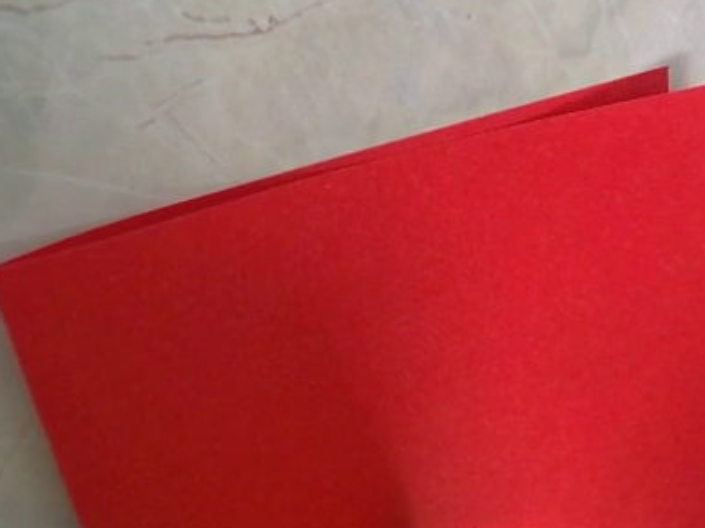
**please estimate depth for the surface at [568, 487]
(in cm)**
10.0

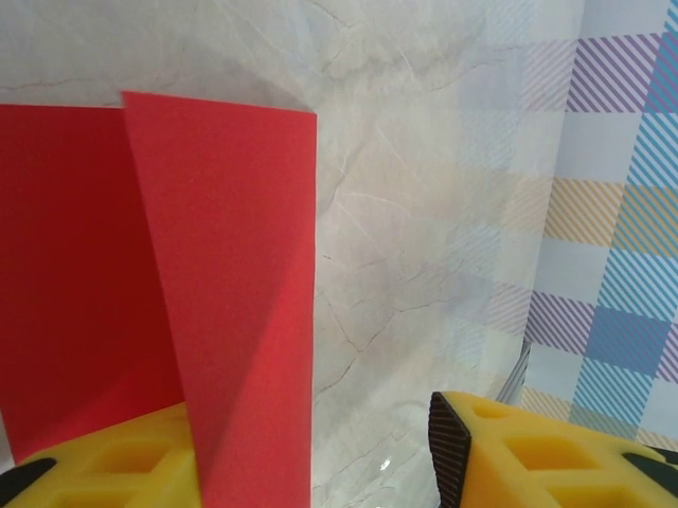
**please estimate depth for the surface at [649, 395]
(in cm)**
58.6

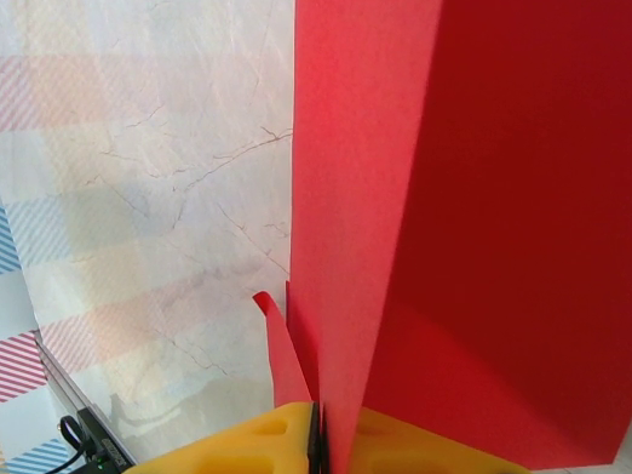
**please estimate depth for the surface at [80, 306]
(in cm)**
38.4

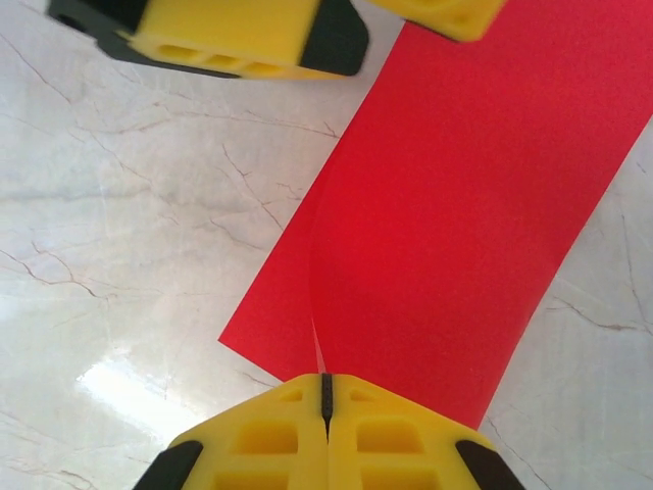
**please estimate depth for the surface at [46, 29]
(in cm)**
17.6

